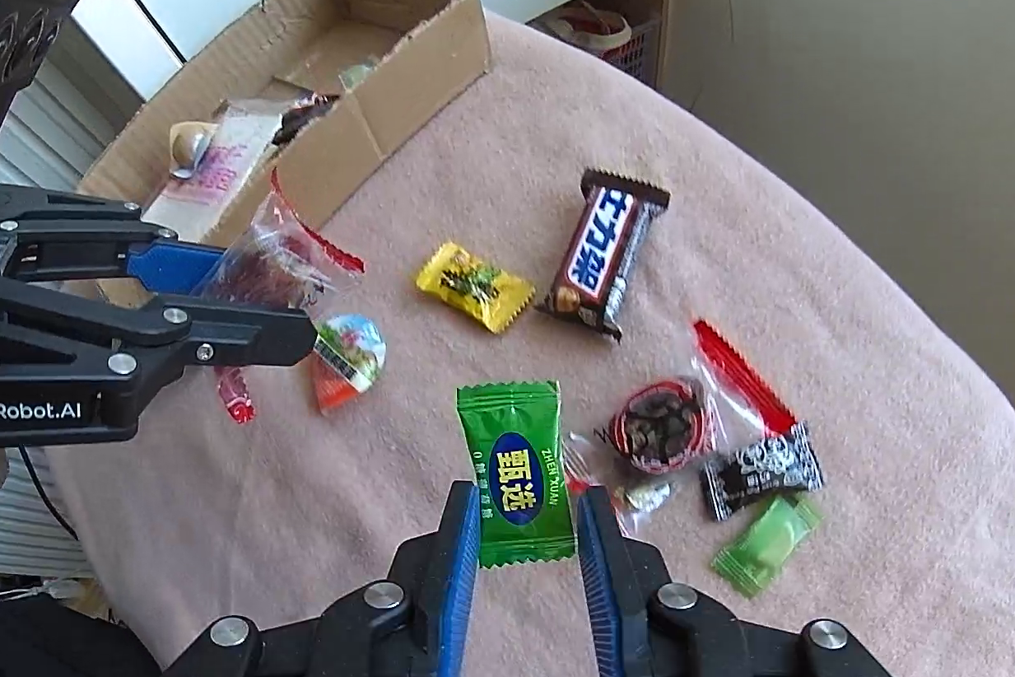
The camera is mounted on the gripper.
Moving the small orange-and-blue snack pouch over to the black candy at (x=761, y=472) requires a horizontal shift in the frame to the right.
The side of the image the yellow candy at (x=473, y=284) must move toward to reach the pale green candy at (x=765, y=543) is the right.
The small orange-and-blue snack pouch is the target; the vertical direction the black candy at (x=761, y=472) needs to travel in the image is up.
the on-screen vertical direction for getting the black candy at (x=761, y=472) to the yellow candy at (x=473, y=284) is up
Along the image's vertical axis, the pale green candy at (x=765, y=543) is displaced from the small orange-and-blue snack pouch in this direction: down.
